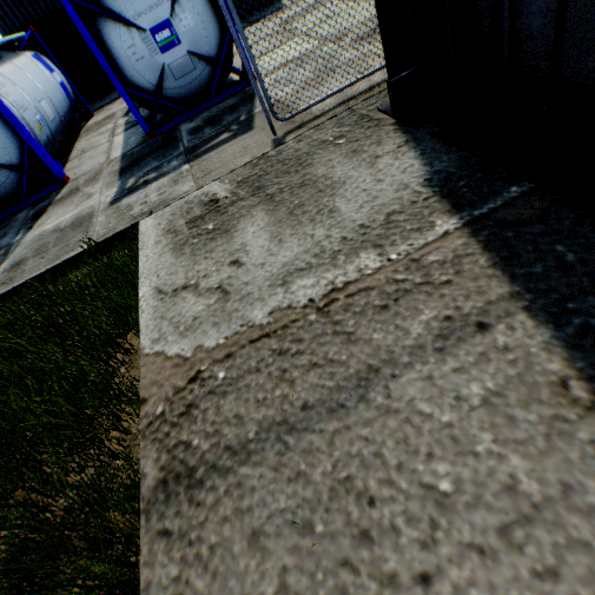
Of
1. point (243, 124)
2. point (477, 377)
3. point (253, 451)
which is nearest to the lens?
point (477, 377)

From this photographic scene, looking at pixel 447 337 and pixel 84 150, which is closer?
pixel 447 337

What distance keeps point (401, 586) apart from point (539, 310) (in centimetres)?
143

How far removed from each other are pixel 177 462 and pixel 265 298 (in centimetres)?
122

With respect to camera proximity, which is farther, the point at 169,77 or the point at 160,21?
the point at 169,77

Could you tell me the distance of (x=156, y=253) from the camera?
3.82 m

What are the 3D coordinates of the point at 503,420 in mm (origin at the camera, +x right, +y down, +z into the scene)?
(905, 536, 1743)

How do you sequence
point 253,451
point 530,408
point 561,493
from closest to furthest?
point 561,493 < point 530,408 < point 253,451

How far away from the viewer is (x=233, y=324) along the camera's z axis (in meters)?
2.73

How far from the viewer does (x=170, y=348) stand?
9.16 feet

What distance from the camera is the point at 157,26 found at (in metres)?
7.49

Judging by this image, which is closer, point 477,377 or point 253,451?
point 477,377

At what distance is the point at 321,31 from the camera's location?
9643mm

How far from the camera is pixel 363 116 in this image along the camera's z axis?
4.26 metres

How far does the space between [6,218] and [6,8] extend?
50.2 ft

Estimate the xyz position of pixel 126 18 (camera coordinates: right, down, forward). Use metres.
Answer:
(-3.49, -5.72, 7.29)

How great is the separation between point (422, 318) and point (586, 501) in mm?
1031

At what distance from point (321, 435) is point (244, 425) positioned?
1.51 feet

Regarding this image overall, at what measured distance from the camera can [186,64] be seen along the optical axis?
8.08m

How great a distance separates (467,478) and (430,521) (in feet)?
0.76

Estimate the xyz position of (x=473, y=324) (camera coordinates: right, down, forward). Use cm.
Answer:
(94, 14, 209)

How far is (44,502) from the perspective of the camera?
2.93 meters

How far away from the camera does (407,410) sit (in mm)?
1908
